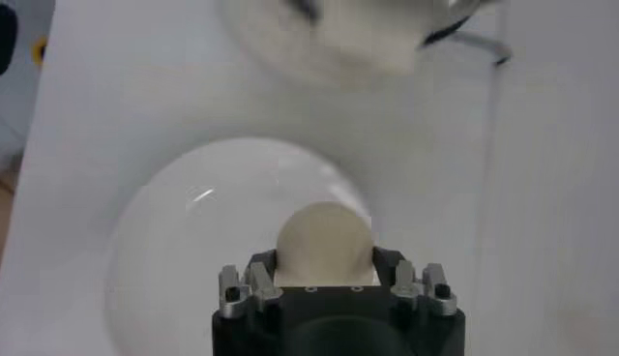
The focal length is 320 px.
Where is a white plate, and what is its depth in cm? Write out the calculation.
Pixel: (207, 215)
Edges: (109, 324), (314, 155)
Size in pixels = √((314 - 109)² + (324 - 155)²) = 266 px
Actual size ≈ 27.9 cm
Distance = focal length · actual size / size in pixels = 320 · 27.9 / 266 = 33.6 cm
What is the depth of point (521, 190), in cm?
52.7
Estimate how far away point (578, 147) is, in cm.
57.5
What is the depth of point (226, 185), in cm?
36.6
